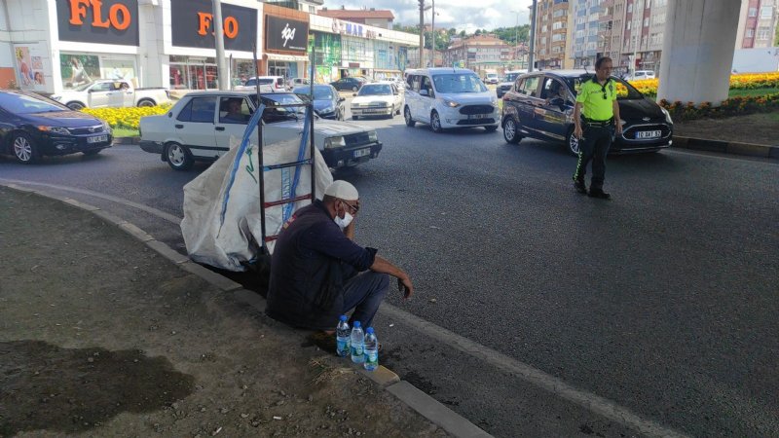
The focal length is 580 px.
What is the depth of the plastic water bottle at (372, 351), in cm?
368.6
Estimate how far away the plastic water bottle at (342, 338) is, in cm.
382.4
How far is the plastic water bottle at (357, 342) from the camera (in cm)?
375.8
